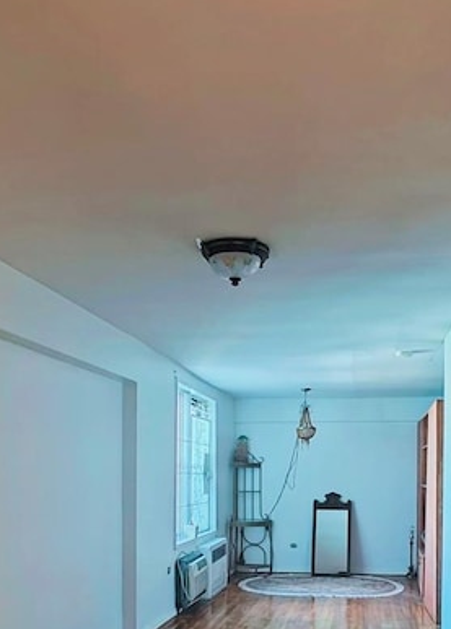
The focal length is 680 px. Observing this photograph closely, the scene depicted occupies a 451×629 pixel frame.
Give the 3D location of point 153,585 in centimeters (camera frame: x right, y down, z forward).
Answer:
(-64, 237, 575)

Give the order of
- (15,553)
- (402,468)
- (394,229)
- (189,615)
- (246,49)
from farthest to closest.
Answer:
(402,468) → (189,615) → (15,553) → (394,229) → (246,49)

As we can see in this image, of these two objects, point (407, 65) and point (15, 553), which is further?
point (15, 553)

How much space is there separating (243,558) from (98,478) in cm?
490

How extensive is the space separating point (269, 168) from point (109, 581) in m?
3.80

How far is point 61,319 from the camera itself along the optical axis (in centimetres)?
438

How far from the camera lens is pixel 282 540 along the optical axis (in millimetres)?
9257

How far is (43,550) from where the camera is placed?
416 centimetres

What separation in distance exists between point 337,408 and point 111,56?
26.1 ft

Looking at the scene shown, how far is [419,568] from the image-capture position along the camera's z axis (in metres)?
7.62

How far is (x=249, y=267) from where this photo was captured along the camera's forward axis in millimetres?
3285

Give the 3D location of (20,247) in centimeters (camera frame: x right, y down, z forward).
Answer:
(-93, -26, 352)

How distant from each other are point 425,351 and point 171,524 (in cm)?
285

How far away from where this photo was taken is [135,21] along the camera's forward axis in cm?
178

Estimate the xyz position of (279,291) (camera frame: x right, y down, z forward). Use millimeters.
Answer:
(321, -105, 4064)

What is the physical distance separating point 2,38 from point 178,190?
934 millimetres

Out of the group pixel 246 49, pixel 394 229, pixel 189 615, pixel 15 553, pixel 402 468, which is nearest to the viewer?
pixel 246 49

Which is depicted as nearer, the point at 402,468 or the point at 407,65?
the point at 407,65

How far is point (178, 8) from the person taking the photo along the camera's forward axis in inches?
68.0

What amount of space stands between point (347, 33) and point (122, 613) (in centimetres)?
485

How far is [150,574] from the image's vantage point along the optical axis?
18.7 feet

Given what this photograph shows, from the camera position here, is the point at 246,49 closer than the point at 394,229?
Yes

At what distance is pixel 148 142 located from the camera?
7.78 ft
